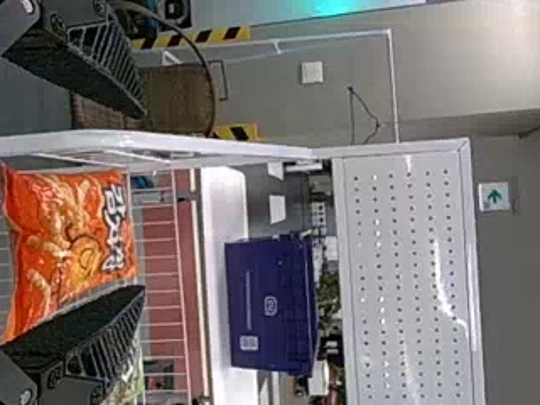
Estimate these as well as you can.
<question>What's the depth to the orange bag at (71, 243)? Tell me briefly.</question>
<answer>0.33 m.</answer>
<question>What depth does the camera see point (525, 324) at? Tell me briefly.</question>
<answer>Close to 2.66 m.</answer>
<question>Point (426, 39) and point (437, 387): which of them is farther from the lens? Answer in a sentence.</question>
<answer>Point (426, 39) sits farther back.</answer>
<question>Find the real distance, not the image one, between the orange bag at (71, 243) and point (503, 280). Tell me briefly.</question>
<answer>Around 3.34 m, point to point.</answer>
